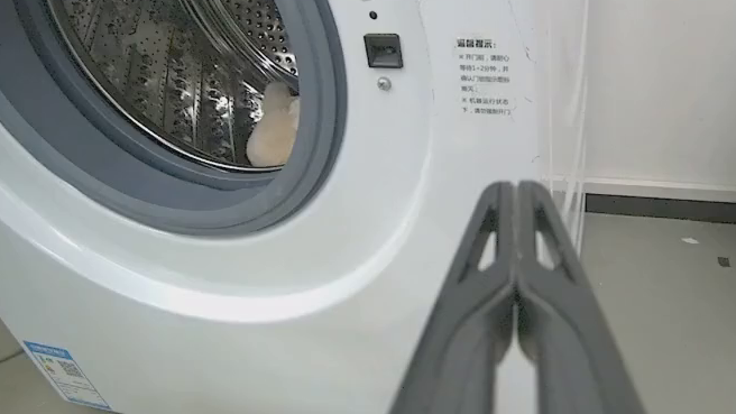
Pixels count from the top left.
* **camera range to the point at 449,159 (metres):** 0.350
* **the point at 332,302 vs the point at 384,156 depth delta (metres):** 0.082
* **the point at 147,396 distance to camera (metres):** 0.711
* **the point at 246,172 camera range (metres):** 0.584
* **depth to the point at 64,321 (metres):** 0.669
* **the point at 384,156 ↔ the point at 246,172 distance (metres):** 0.225
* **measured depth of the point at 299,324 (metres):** 0.513
